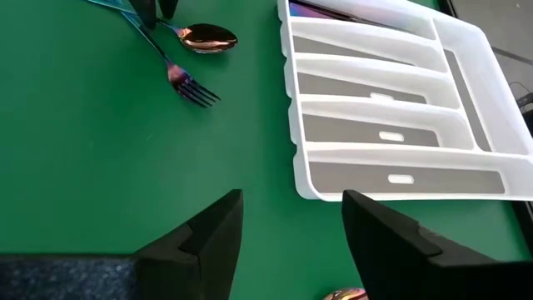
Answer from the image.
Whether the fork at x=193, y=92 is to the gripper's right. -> No.
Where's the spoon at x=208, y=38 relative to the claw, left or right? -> Left.
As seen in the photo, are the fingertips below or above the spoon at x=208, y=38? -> Below.
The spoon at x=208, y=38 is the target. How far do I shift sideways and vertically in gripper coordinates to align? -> 7.4 centimeters to the left and 6.8 centimeters up.
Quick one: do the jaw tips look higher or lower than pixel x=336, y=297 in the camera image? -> Higher.
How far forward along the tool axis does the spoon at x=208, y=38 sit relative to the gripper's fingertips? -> 21.2 centimeters.
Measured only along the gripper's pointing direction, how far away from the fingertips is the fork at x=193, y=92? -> 18.6 centimeters.
